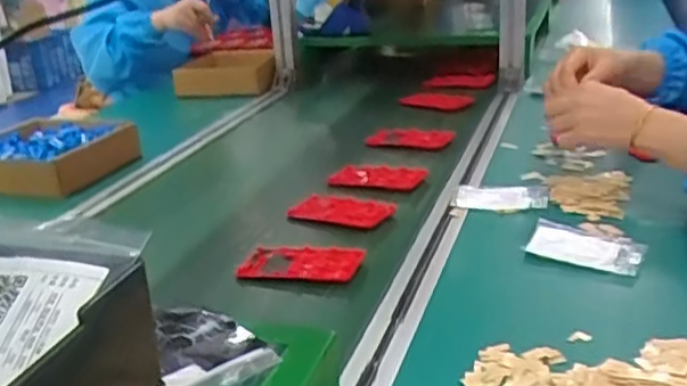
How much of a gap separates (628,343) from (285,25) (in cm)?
94.1

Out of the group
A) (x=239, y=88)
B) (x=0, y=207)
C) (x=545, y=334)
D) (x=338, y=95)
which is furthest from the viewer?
(x=239, y=88)

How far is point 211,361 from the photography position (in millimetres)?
387

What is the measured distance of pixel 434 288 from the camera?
70.2 centimetres

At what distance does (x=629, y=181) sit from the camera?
0.857 m

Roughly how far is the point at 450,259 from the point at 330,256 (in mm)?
122

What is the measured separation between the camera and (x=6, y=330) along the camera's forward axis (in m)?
0.244

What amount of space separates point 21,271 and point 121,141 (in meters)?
0.836

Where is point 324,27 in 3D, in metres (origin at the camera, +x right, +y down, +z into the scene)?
(-0.044, -0.374, 1.640)

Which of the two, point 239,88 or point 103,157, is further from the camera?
point 239,88

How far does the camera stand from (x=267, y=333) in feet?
1.348

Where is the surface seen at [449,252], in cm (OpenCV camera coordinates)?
(11.0, 6.1, 76.1)

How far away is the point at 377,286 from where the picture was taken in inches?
29.10

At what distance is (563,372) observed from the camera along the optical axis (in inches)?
21.07

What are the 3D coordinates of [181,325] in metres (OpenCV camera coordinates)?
(-0.096, 0.079, 0.428)

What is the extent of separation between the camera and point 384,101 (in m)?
1.284

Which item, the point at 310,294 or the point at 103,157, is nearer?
the point at 310,294

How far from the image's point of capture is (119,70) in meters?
1.597

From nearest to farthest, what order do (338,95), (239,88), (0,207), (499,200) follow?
(499,200) < (0,207) < (338,95) < (239,88)

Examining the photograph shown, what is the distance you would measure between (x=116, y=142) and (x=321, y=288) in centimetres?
51.6

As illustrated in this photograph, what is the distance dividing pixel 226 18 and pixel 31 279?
188.5cm

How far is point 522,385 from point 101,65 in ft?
4.401

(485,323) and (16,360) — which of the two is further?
(485,323)
